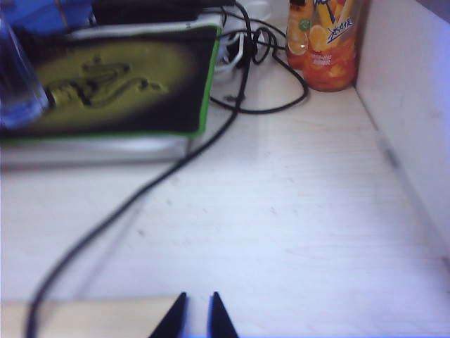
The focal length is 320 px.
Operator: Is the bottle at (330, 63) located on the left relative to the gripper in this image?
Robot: No.
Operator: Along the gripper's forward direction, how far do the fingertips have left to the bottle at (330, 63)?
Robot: 33.9 centimetres.
